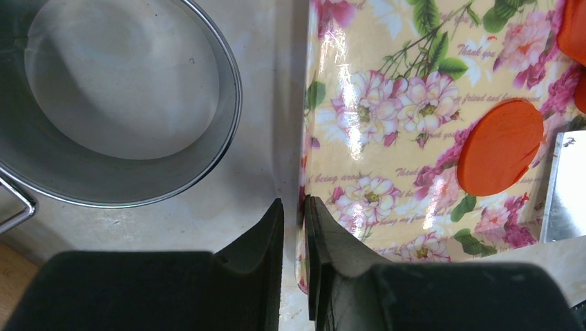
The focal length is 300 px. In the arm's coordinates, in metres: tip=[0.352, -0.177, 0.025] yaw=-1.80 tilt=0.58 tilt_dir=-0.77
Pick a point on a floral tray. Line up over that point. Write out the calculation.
Floral tray: pixel (418, 62)
Spot straight below the gripper: (293, 197)
Error right in the image ≈ 0.061 m
Error up in the image ≈ 0.067 m
Image right, in the arm's axes = (cos(yaw), sin(yaw)) = (cos(-1.80), sin(-1.80)) = (-0.227, -0.974)
Image up, in the arm's axes = (-sin(yaw), cos(yaw)) = (0.974, -0.227)
Move = error right * image right + error up * image up = 0.061 * (-0.227, -0.974) + 0.067 * (0.974, -0.227) = (0.051, -0.075) m
New position = tip + move = (0.352, -0.177) + (0.051, -0.075) = (0.403, -0.252) m
Distance to move = sqrt(0.051^2 + (-0.075)^2) = 0.091 m
Lined up to begin with (within 0.02 m)? 0.091 >= 0.02, so no
